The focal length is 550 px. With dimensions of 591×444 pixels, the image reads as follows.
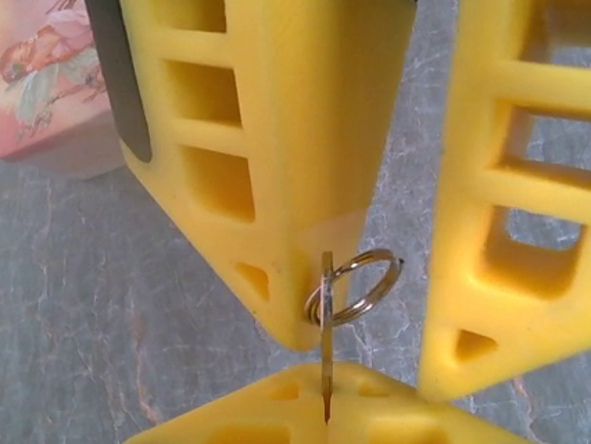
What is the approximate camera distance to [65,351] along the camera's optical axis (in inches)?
17.89

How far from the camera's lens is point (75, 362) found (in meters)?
0.449

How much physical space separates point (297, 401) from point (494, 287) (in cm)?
3.3

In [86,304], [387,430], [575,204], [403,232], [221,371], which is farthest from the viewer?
[86,304]

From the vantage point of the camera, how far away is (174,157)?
73 millimetres

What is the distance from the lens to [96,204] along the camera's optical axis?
468 millimetres

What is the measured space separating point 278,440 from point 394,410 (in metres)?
0.016

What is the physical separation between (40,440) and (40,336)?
80 mm

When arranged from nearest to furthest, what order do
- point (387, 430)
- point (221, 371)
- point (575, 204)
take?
1. point (575, 204)
2. point (387, 430)
3. point (221, 371)

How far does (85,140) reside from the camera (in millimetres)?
401

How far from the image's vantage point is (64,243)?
0.475 metres

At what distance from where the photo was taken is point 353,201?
89 millimetres

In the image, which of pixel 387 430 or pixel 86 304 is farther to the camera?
pixel 86 304

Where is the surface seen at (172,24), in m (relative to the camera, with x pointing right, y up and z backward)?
(-0.015, 0.024, -0.065)

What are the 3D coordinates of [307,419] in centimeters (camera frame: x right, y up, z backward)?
(0.2, -2.6, -7.3)

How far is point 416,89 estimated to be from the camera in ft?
1.215

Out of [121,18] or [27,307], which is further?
[27,307]

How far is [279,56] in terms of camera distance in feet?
0.199

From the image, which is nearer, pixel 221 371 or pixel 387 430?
pixel 387 430

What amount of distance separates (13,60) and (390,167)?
294 millimetres

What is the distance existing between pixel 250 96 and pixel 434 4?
35.8 cm

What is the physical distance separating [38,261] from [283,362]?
0.811 feet

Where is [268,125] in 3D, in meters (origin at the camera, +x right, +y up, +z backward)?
(-0.003, 0.011, -0.064)
